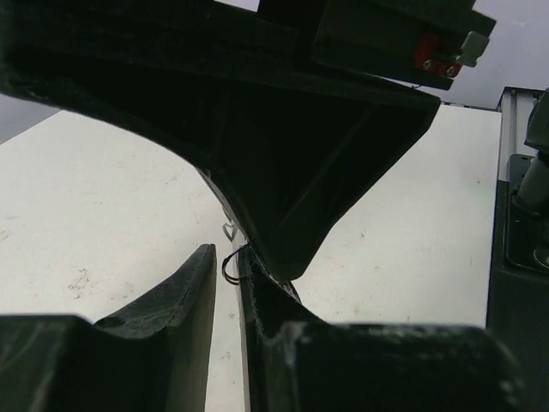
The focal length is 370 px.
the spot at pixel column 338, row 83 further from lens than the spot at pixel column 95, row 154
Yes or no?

No

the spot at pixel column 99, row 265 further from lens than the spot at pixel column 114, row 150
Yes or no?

No

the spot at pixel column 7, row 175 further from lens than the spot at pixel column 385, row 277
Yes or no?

Yes

